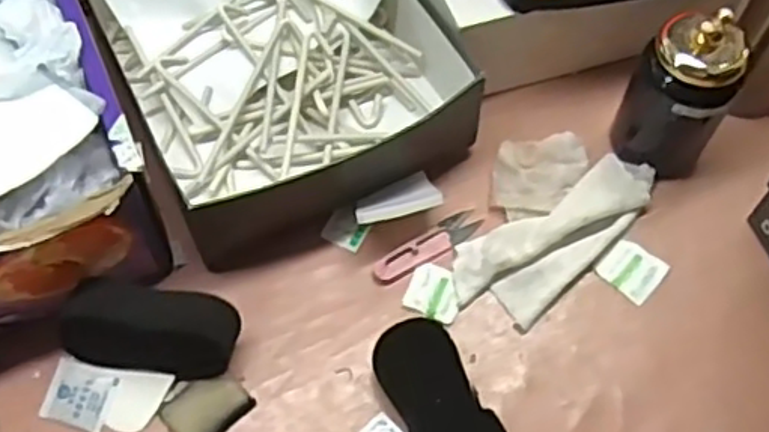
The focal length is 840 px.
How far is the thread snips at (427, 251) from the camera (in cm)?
68.9
